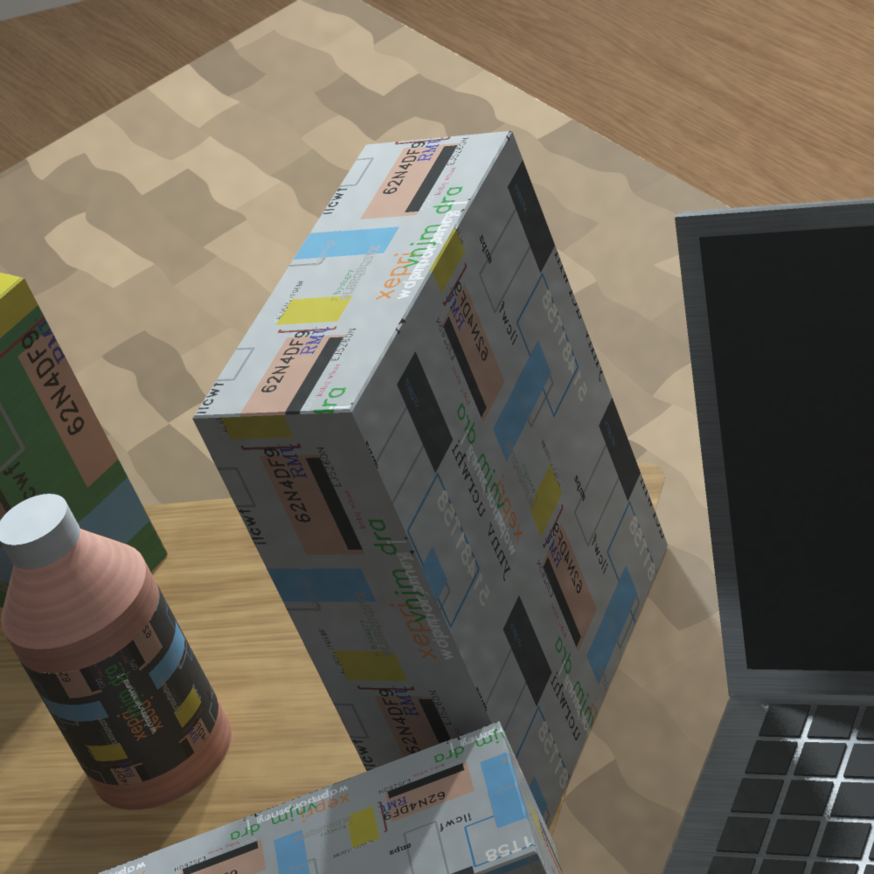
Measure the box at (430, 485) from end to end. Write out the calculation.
True size ~ 24.5 cm
Edges: (326, 207), (554, 813)
Apparent size = sqrt((554 - 326)**2 + (813 - 207)**2) = 647 px
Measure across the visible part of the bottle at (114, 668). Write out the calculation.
True size ~ 14.1 cm
Edges: (20, 502), (186, 793)
Apparent size = sqrt((186 - 20)**2 + (793 - 502)**2) = 335 px
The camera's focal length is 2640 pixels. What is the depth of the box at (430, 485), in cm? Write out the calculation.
Depth = focal length * true size / apparent size = 2640 * 24.5 / 647 = 100.0 cm
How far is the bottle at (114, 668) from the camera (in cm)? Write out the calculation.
Depth = focal length * true size / apparent size = 2640 * 14.1 / 335 = 111.1 cm
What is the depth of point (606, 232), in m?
1.317
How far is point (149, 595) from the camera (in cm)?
105.4
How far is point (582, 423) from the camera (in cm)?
103.6
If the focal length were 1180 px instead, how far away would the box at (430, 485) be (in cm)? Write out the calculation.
Depth = focal length * true size / apparent size = 1180 * 24.5 / 647 = 44.7 cm
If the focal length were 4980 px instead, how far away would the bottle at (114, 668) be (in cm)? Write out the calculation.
Depth = focal length * true size / apparent size = 4980 * 14.1 / 335 = 209.6 cm
